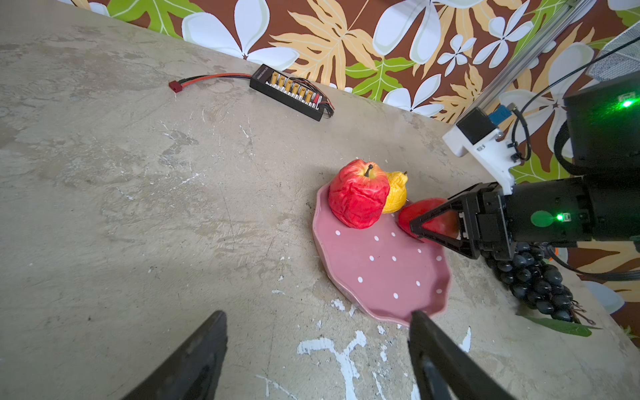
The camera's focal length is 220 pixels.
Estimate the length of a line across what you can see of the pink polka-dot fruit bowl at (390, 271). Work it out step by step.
Real size ≈ 17.8 cm
Opposite edges: (314, 213), (444, 310)
Size in the image = √((444 − 314)² + (310 − 213)²) = 162 px
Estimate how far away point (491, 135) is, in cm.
23.6
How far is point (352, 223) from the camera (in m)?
0.267
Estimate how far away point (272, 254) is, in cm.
23.6
